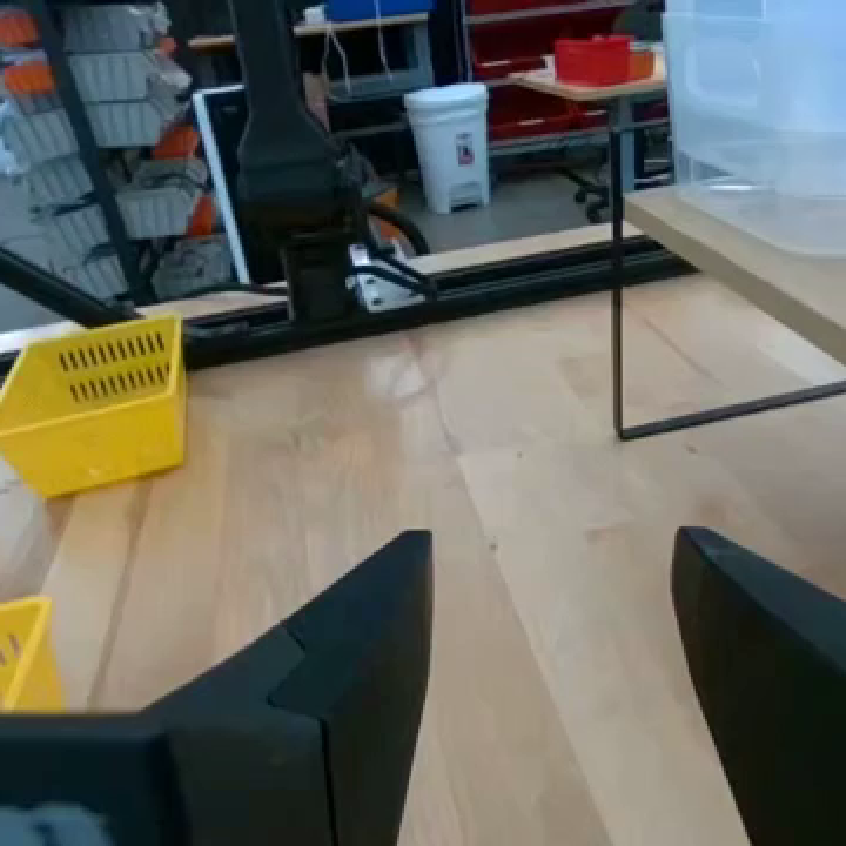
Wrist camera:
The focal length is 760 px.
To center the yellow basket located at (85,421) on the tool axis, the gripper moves 24.3 centimeters to the left and 9.8 centimeters down.
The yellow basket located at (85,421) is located 41.6 centimeters from the end effector's fingertips.
